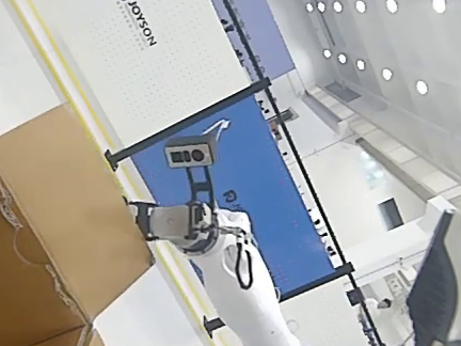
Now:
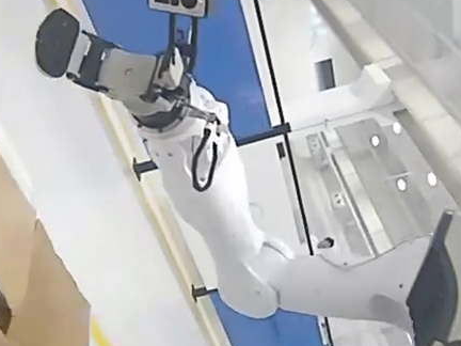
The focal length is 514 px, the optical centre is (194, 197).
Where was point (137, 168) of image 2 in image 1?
[207, 326]
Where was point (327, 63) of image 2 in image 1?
[389, 203]
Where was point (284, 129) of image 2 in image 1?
[347, 269]
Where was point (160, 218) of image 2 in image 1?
out of view
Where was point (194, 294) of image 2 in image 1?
out of view
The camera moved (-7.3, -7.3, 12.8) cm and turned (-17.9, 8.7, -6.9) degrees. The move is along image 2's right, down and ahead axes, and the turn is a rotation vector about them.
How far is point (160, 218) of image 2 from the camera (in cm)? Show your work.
Match in image 1: out of view, so can't triangulate
Depth by eye ≈ 382.1 cm
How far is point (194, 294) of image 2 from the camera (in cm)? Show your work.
Match in image 1: out of view, so can't triangulate
Depth by eye ≈ 417.6 cm
